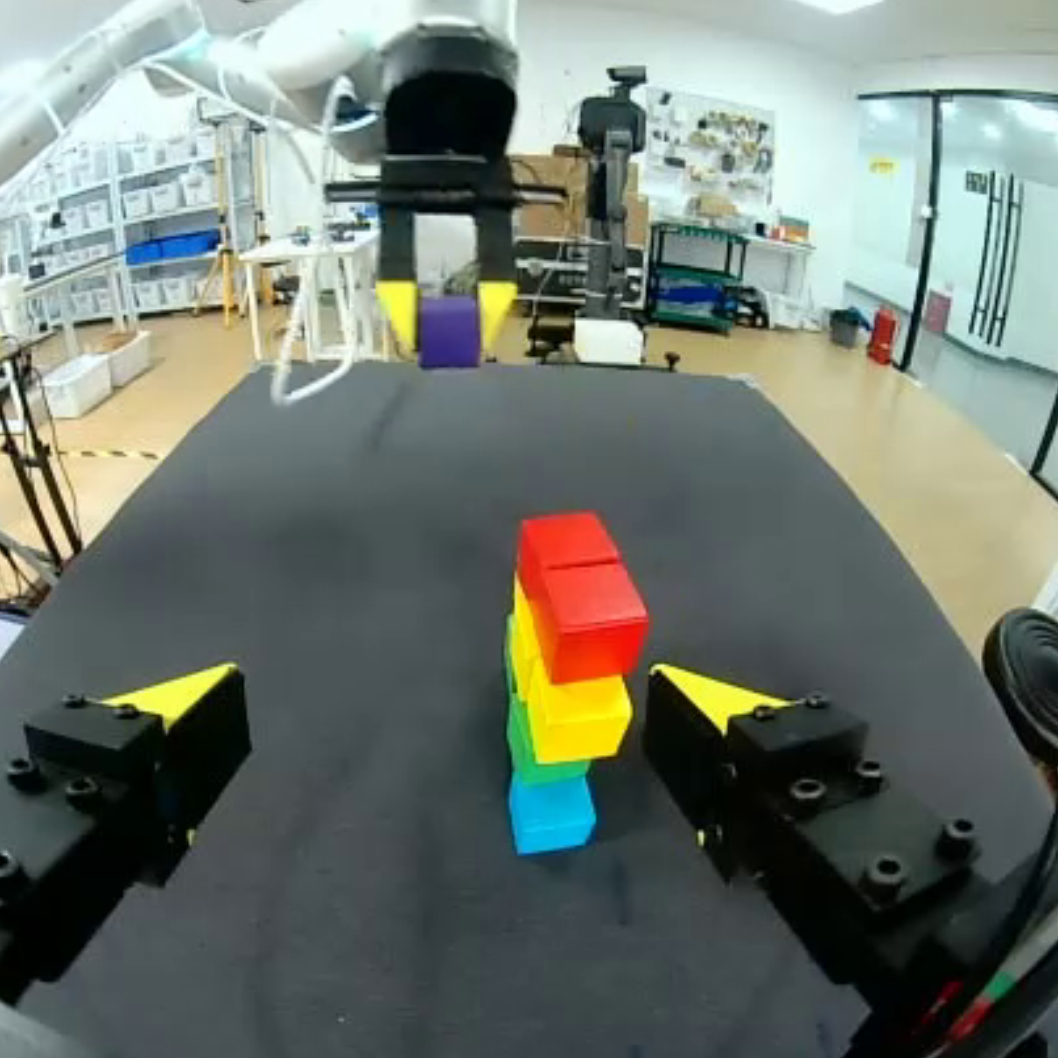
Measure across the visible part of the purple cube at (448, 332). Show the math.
Actual size: about 3.3 cm
Opposite edges: (448, 297), (448, 366)
Size in pixels = 366 - 297 = 69 px
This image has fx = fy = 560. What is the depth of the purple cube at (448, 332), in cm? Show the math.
Distance from the camera = focal length * actual size / size in pixels = 560 * 3.3 / 69 = 26.8 cm
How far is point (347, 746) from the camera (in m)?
0.25
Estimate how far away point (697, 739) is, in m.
0.08
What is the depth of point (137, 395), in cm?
264.2
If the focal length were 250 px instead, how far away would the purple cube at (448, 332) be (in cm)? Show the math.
Distance from the camera = focal length * actual size / size in pixels = 250 * 3.3 / 69 = 12.0 cm
